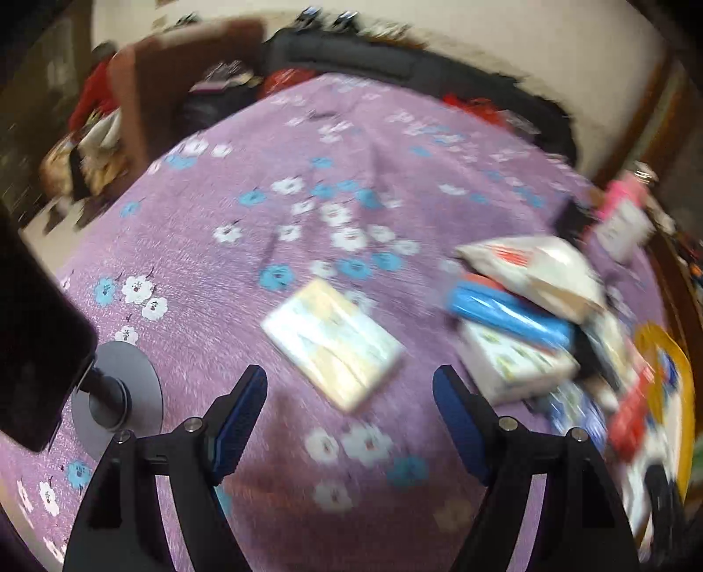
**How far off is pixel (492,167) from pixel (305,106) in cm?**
Roughly 30.5 cm.

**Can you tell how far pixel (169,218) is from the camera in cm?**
Roughly 18.3 cm.

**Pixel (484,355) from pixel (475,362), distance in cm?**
Roughly 1.1 cm.

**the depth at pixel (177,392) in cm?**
Roughly 12.4 cm.

